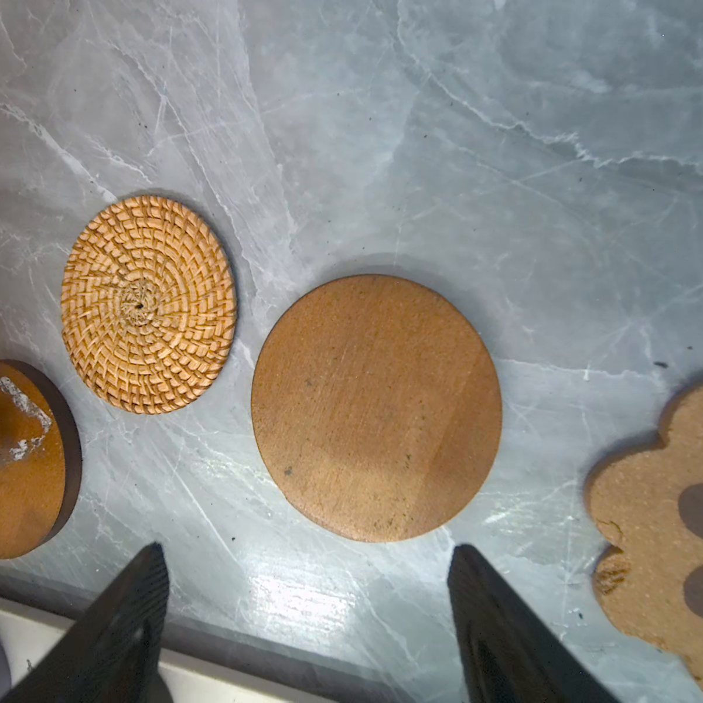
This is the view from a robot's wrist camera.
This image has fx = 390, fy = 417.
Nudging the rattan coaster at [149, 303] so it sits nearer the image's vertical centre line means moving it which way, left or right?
right
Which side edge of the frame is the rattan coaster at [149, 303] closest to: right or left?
left
